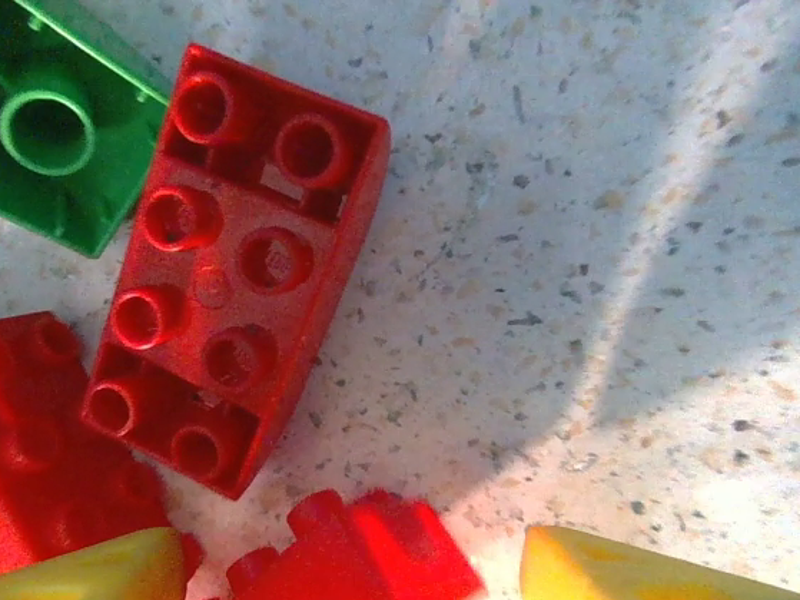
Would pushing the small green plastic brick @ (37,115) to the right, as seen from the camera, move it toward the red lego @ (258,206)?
yes
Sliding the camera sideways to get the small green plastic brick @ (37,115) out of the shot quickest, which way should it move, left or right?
right
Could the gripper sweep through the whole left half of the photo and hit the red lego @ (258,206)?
yes
